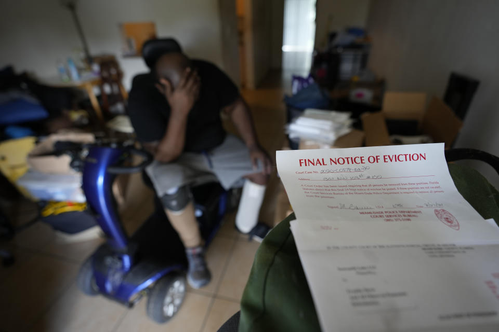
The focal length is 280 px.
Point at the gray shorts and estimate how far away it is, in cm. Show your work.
Position in the image: (204, 167)
Edge pixels: (150, 179), (250, 158)
Apparent size = √((250 − 150)² + (179 − 158)²) = 102 px
Real size ≈ 55.3 cm
Depth = focal length × real size / apparent size = 280 × 55.3 / 102 = 151.8 cm
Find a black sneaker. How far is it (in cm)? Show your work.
Position in the image: (197, 267)
Edge pixels: (194, 247), (200, 287)
Apparent size = √((200 − 194)² + (287 − 247)²) = 40 px
Real size ≈ 21.1 cm
Depth = focal length × real size / apparent size = 280 × 21.1 / 40 = 147.7 cm
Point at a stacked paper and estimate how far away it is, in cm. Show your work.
Position in the image: (320, 125)
Edge pixels: (287, 128), (351, 123)
Apparent size = √((351 − 287)² + (128 − 123)²) = 64 px
Real size ≈ 32.7 cm
Depth = focal length × real size / apparent size = 280 × 32.7 / 64 = 143.1 cm
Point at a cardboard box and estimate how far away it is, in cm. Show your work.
Position in the image: (414, 111)
Edge pixels: (360, 118), (461, 121)
Apparent size = √((461 − 360)² + (121 − 118)²) = 101 px
Real size ≈ 52.0 cm
Depth = focal length × real size / apparent size = 280 × 52.0 / 101 = 144.2 cm
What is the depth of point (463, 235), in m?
0.518
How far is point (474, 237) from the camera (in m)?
0.517
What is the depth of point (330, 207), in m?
0.538
